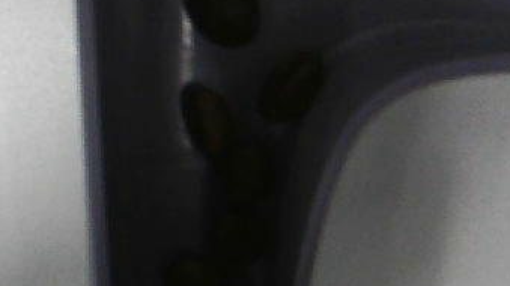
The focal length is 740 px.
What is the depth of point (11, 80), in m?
0.112
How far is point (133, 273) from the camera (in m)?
0.122
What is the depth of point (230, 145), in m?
0.114
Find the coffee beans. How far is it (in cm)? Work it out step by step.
Pixel: (220, 0)
Endpoints: (184, 1), (258, 1)
Size in pixels = 258 − 184 = 74 px
Physical size ≈ 1.1 cm
Distance = focal length × physical size / size in pixels = 740 × 1.1 / 74 = 11.0 cm
